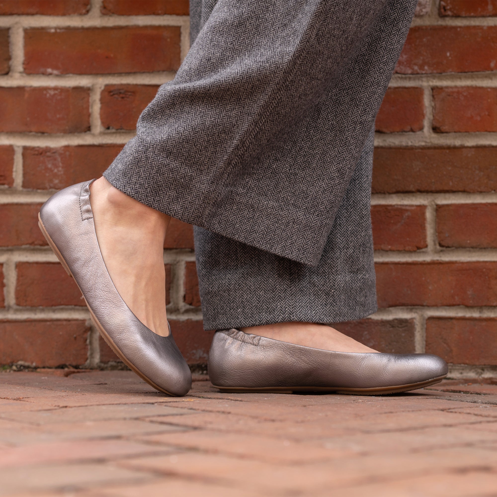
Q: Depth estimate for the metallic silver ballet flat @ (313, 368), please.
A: about 39.7 inches
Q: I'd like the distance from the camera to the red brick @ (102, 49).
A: about 47.2 inches
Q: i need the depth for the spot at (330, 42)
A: about 36.6 inches
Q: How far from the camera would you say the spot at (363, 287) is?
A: about 41.7 inches
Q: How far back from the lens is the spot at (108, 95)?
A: about 47.1 inches
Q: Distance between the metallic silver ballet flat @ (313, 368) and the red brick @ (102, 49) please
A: about 19.4 inches
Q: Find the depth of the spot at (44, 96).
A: about 47.0 inches
